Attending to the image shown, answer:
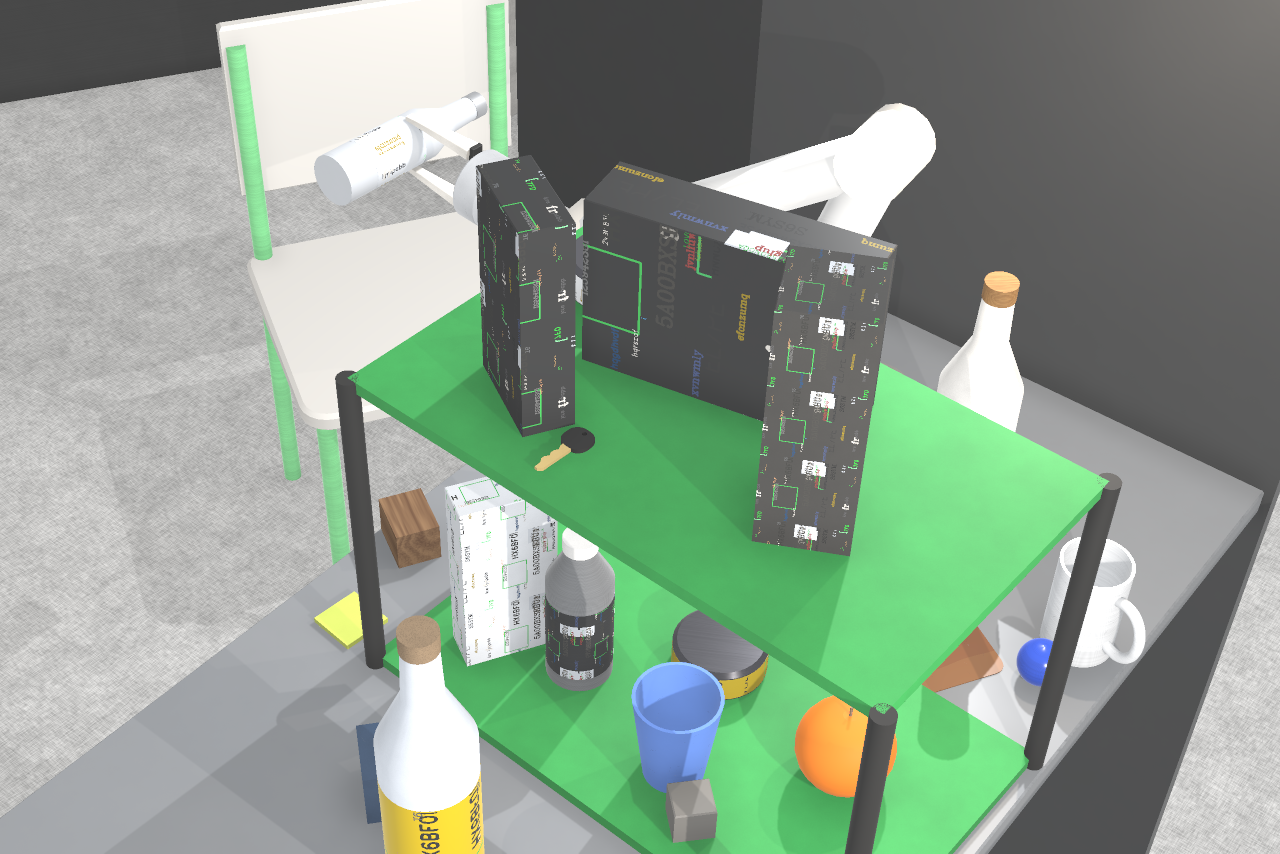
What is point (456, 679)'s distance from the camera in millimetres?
1580

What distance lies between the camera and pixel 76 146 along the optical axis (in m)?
3.804

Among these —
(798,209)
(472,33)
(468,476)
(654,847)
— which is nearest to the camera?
(654,847)

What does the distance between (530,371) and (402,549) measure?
1.407ft

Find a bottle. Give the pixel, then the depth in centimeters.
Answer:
[389,150], 201.0 centimeters

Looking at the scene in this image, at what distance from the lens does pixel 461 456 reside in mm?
1338

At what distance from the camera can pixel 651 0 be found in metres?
2.615

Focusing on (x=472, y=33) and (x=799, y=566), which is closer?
(x=799, y=566)

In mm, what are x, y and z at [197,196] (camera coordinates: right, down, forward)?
(-899, -468, 3679)

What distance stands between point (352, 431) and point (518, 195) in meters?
0.268

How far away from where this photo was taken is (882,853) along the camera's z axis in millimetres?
1457

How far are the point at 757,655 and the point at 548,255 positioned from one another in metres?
0.479

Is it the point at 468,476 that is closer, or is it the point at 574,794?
the point at 574,794

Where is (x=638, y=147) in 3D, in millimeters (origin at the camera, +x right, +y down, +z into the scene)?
(-2, -431, 2792)

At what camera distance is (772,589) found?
4.055 feet

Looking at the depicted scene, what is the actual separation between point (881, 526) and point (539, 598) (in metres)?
0.394

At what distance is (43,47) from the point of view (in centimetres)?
387.6

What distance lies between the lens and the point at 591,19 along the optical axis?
2.713 metres
